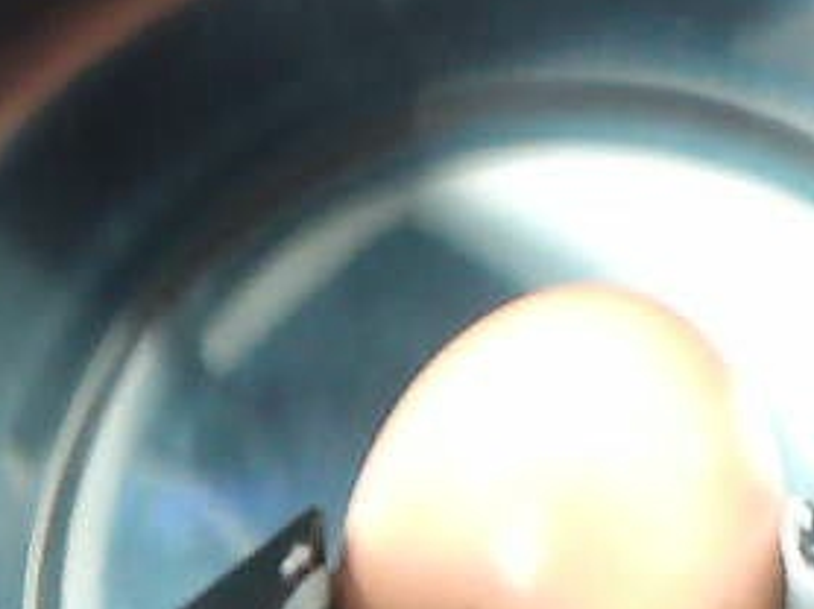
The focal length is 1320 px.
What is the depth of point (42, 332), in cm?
18.0
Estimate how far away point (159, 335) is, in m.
0.190
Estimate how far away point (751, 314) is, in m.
0.191
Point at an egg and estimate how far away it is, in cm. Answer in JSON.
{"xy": [557, 584], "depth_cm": 10.7}
